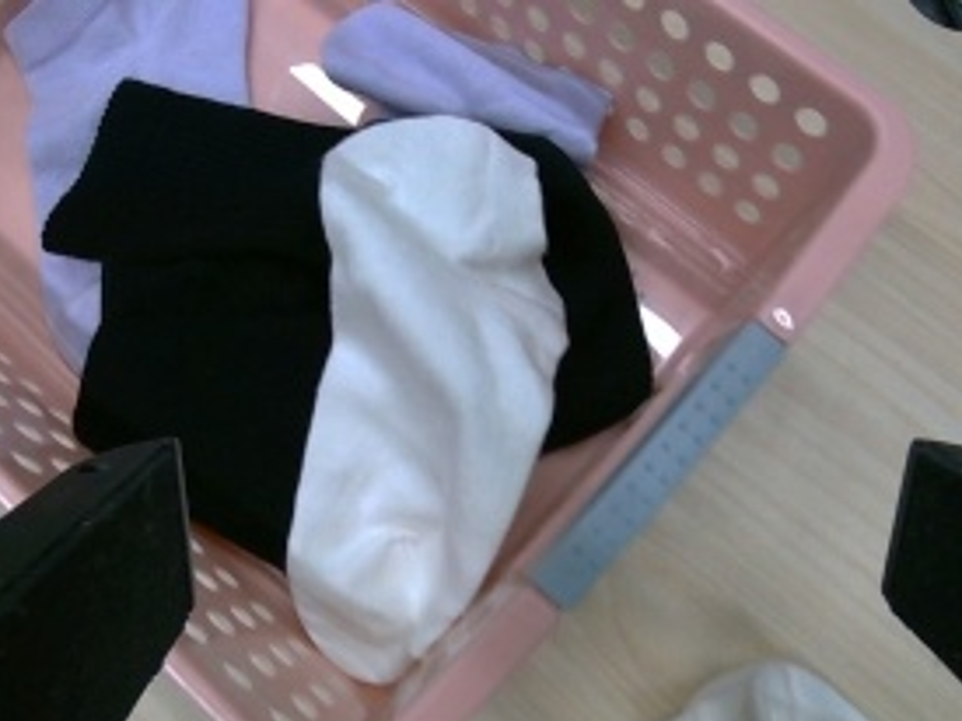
> Okay, and how long is the white sock at column 432, row 411? A rough figure will do. Reply in plain English.
Probably 16 cm.
> Give the depth of the white sock at column 432, row 411 relative to the camera. A rough figure will do. Reply in plain English.
Its depth is about 22 cm.
> How far from the camera would you say the pale lilac sock at column 428, row 71 is? A rough figure will do. Reply in plain English.
That's 25 cm.
